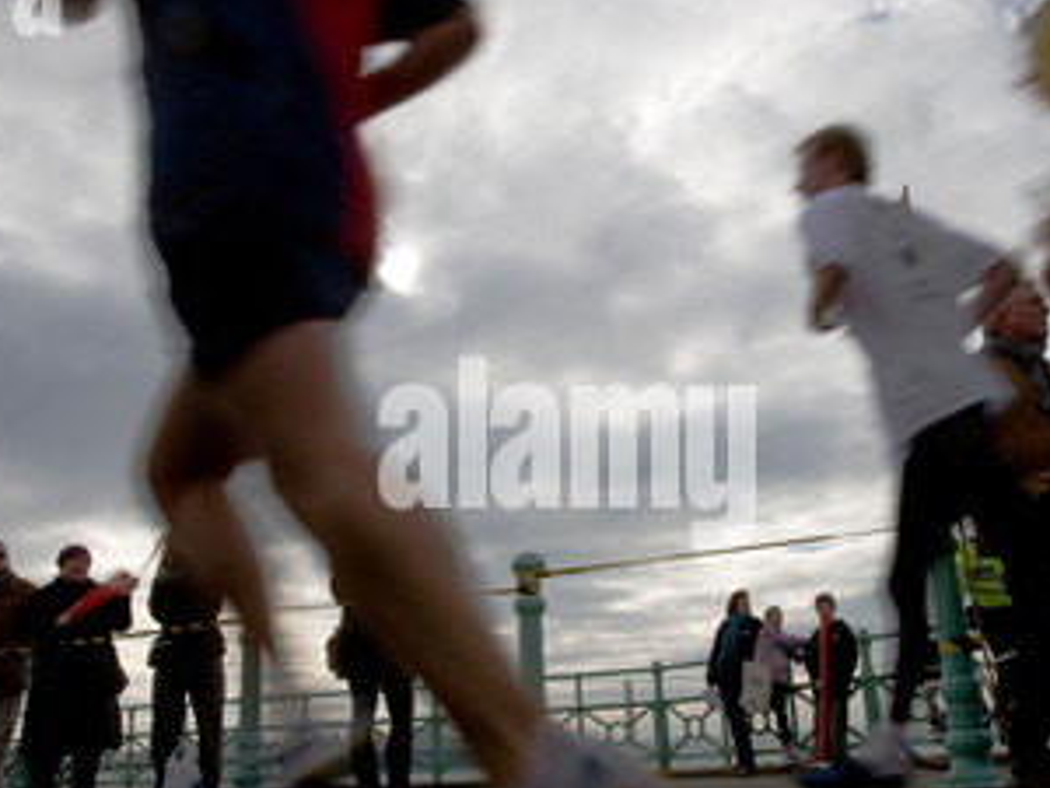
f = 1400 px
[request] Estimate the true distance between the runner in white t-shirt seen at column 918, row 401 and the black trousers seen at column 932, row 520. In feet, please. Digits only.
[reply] 1.0
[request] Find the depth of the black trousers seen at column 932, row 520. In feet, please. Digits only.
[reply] 11.8
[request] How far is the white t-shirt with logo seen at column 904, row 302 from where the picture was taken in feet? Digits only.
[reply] 12.0
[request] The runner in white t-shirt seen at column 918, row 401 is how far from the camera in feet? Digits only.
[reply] 11.8
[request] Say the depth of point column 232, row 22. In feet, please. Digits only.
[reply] 6.5
